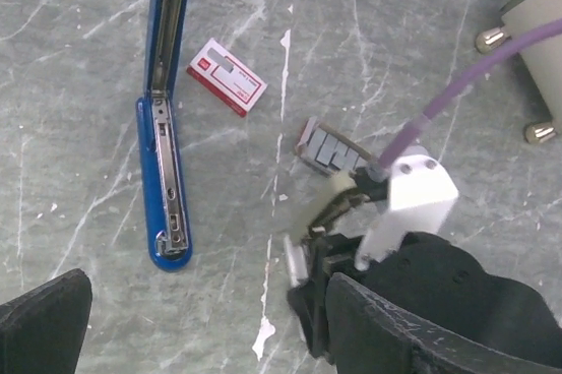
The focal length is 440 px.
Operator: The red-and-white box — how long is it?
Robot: Approx. 6.8 cm
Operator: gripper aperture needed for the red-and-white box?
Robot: Approx. 4.0 cm
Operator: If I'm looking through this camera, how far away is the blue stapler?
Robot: Approx. 36.1 cm
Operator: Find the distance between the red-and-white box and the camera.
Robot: Approx. 40.1 cm
